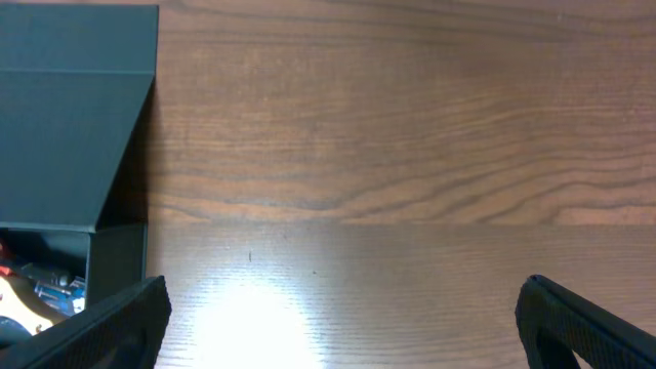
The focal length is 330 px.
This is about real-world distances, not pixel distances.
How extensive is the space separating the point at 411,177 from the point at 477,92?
11.5 cm

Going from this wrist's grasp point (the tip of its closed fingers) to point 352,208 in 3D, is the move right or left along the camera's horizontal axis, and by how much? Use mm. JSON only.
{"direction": "right", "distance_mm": 29}

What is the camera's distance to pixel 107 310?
0.230 feet

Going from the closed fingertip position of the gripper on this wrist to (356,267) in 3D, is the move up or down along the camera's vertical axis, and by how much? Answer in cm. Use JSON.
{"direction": "down", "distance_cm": 5.5}

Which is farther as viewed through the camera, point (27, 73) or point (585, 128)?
point (27, 73)

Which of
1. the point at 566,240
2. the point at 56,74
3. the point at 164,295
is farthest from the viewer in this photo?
the point at 56,74

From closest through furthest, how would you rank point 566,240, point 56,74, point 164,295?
1. point 164,295
2. point 566,240
3. point 56,74

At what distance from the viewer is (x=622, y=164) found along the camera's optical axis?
344 millimetres

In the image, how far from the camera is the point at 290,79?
36.3 cm

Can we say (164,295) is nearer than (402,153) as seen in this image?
Yes

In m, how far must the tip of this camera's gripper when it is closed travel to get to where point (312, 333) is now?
0.292

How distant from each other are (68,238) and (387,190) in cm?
35.9

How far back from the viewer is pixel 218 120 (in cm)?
36.7

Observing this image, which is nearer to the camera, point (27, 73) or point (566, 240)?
point (566, 240)

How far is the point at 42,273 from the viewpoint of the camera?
0.312 m

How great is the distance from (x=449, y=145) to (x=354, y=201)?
0.118 metres

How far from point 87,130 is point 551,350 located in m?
0.398

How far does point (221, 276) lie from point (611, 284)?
16.17 inches

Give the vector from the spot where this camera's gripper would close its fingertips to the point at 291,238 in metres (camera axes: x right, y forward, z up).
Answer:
(-0.036, 0.266, -0.025)

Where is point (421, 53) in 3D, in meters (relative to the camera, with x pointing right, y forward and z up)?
(0.104, 0.357, 0.139)

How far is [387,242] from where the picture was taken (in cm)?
35.5

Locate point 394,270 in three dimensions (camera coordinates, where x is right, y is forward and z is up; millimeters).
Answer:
(74, 354, -93)

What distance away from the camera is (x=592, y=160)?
13.61 inches

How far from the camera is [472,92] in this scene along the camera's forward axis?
353 mm

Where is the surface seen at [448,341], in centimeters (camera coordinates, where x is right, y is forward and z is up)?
(13.1, 35.0, -16.8)

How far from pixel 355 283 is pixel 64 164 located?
0.310 metres

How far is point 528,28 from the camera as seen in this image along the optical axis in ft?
1.153
